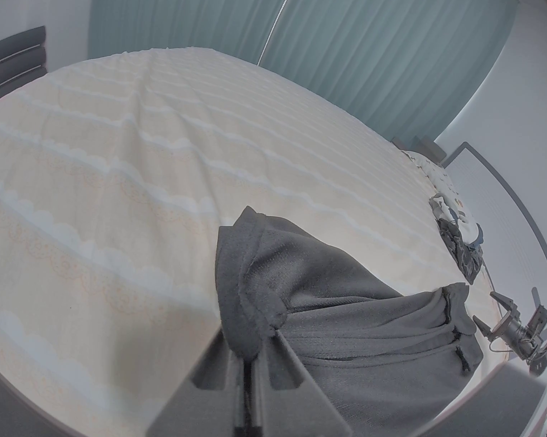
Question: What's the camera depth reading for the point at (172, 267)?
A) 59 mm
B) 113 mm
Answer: B)

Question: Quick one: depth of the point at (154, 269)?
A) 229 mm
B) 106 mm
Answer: B)

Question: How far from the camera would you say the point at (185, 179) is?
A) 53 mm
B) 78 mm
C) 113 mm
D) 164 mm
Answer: D)

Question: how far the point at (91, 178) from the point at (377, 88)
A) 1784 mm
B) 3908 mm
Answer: A)

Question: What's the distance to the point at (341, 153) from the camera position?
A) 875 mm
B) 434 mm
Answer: B)

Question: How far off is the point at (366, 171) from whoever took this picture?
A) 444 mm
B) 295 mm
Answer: A)

